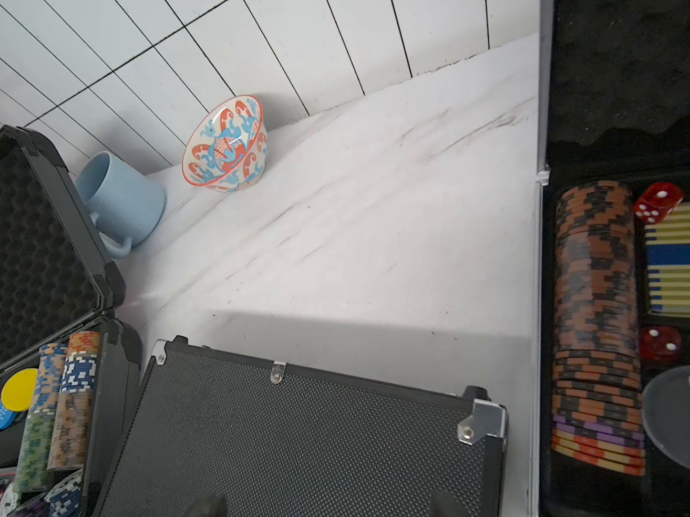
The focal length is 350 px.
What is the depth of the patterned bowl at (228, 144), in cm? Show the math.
Physical span: about 11.8 cm
Opposite edges: (217, 190), (239, 96)
Span in the image = sqrt((239 - 217)^2 + (190 - 96)^2) = 97 px
Distance = focal length * physical span / span in the image = 350 * 11.8 / 97 = 42.6 cm
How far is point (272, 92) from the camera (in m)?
0.438
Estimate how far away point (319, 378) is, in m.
0.250
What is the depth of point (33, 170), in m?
0.387
